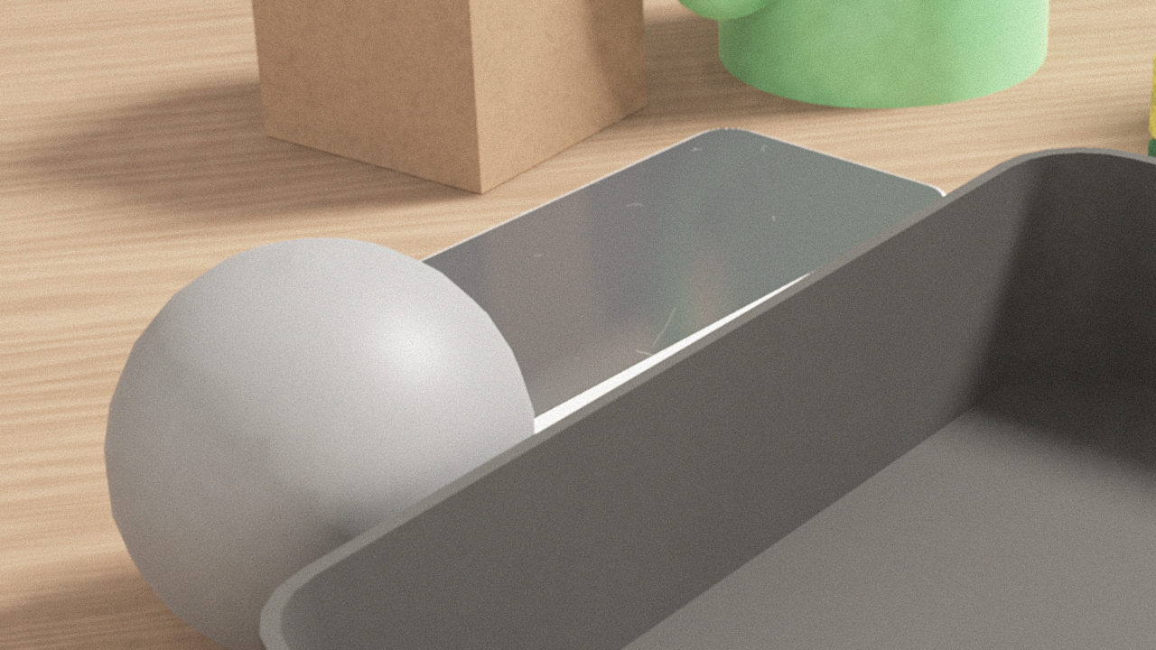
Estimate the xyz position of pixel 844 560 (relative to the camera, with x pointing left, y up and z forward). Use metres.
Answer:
(-0.044, -0.039, 0.423)

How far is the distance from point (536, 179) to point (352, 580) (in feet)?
0.792

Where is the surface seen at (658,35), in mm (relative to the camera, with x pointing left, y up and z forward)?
(-21, 74, 659)

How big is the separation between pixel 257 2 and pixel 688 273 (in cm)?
14.0

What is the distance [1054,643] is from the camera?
1.307 ft

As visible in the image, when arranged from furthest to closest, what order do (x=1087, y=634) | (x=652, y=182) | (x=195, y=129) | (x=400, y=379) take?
(x=195, y=129)
(x=652, y=182)
(x=1087, y=634)
(x=400, y=379)

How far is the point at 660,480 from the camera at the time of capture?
0.398m

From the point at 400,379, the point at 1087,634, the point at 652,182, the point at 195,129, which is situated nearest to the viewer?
the point at 400,379

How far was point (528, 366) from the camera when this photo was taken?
47.8 centimetres

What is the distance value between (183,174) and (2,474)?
13.8 cm

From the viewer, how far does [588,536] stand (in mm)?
387

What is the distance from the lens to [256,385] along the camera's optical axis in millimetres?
369

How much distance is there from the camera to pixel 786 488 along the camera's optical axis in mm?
426

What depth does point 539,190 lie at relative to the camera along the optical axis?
57.3cm

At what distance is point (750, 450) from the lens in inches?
16.34

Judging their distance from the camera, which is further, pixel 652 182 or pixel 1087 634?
pixel 652 182

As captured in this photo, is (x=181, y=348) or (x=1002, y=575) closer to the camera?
(x=181, y=348)

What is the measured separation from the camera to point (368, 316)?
376 millimetres

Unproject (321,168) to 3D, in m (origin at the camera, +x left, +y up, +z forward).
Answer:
(0.059, 0.036, 0.590)

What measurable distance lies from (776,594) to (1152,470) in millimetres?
76

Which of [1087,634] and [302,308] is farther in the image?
[1087,634]

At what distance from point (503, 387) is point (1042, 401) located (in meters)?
0.126

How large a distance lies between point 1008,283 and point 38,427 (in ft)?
0.596
